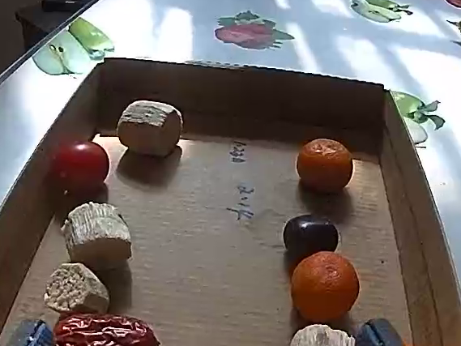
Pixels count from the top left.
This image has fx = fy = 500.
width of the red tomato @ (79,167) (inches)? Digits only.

1.3

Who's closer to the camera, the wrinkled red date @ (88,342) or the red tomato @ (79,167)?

wrinkled red date

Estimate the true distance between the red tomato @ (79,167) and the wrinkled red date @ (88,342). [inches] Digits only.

4.5

